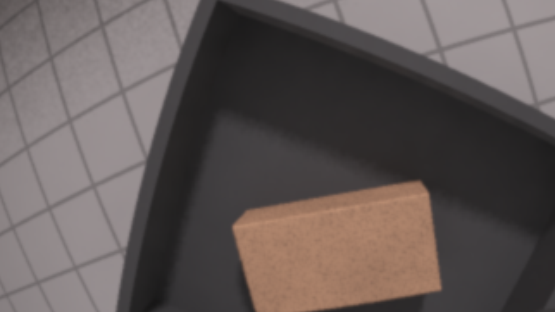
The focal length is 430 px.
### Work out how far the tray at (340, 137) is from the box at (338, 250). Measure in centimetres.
5.3 centimetres

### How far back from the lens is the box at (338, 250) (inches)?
Depth: 6.9 inches.

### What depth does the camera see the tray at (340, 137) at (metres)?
Maybe 0.197 metres.

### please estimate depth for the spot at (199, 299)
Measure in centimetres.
Estimated at 22.2 centimetres.

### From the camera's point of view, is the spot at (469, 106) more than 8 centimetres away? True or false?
true

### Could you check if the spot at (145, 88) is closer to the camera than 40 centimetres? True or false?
true

